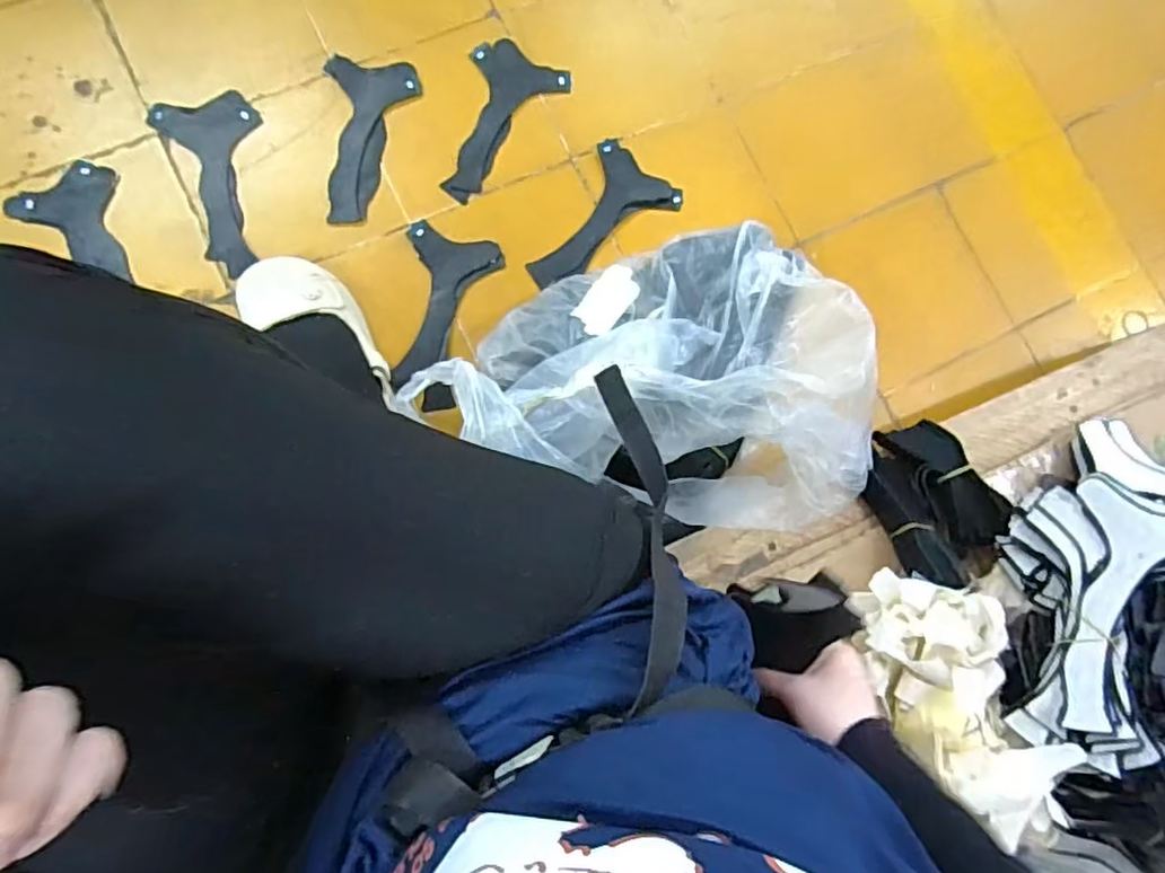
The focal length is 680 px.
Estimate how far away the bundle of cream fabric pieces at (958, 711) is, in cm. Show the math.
Edges: (889, 568), (1039, 833)
True size ≈ 24.2 cm
Size in pixels = sqrt((1039 - 889)^2 + (833 - 568)^2) = 305 px
Distance from the camera = focal length * true size / size in pixels = 680 * 24.2 / 305 = 54.0 cm
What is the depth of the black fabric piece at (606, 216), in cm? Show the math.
Edges: (530, 277), (671, 184)
True size ≈ 19.1 cm
Size in pixels = sqrt((671 - 530)^2 + (277 - 184)^2) = 169 px
Distance from the camera = focal length * true size / size in pixels = 680 * 19.1 / 169 = 76.9 cm
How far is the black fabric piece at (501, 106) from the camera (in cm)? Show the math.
Edges: (562, 69), (450, 196)
True size ≈ 19.3 cm
Size in pixels = sqrt((562 - 450)^2 + (196 - 69)^2) = 169 px
Distance from the camera = focal length * true size / size in pixels = 680 * 19.3 / 169 = 77.7 cm
